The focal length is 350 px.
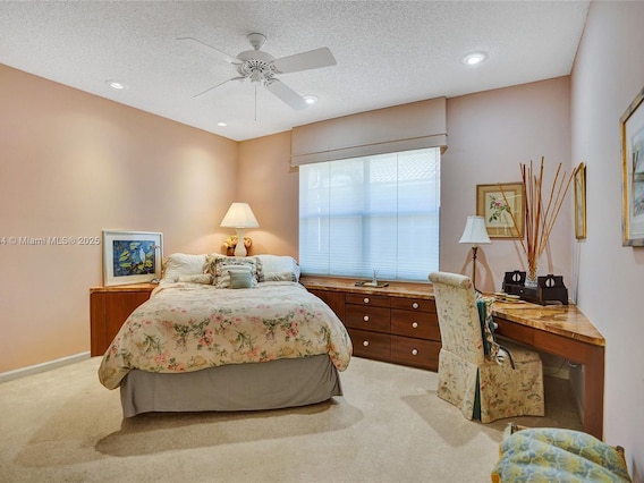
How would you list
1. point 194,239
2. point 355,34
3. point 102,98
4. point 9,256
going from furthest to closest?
point 194,239, point 102,98, point 9,256, point 355,34

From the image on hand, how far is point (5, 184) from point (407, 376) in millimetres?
3785

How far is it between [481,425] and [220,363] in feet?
5.73

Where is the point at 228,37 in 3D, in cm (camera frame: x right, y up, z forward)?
(-67, 145, 246)

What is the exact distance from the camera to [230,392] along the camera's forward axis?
2384 mm

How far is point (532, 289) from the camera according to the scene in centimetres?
268

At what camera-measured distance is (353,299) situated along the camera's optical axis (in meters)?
3.60

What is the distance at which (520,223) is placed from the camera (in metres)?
3.16

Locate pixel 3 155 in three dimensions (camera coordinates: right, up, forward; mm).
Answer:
(-2638, 709, 2837)

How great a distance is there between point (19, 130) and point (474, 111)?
410cm

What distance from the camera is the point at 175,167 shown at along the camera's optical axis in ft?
13.8

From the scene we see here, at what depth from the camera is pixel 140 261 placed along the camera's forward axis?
382cm

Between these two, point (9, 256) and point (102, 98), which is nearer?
point (9, 256)

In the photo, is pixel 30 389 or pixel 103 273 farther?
pixel 103 273

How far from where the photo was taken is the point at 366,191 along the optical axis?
13.3ft

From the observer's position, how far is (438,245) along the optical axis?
3.59 metres

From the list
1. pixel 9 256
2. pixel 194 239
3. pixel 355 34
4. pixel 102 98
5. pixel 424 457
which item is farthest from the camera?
pixel 194 239

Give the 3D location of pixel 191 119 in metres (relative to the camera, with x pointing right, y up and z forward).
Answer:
(-1.58, 1.46, 4.14)

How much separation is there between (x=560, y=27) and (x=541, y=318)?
1.92 meters

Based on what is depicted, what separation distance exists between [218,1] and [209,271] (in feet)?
8.46

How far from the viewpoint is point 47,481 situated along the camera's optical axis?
5.57ft

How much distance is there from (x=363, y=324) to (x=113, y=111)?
134 inches
